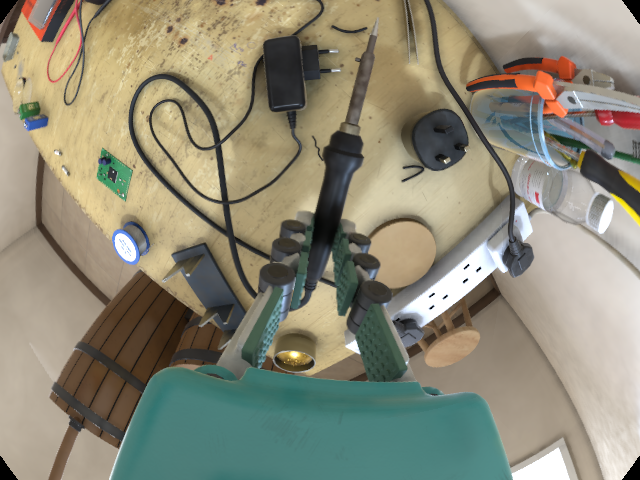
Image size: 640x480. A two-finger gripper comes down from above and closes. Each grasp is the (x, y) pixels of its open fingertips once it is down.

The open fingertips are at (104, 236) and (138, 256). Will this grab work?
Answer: No

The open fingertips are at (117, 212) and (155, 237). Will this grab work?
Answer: No

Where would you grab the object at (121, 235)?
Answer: [[120, 218], [148, 261]]

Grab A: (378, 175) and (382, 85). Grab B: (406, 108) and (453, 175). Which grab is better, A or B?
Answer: B

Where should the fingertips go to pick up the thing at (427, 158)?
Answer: [[431, 180], [440, 96]]

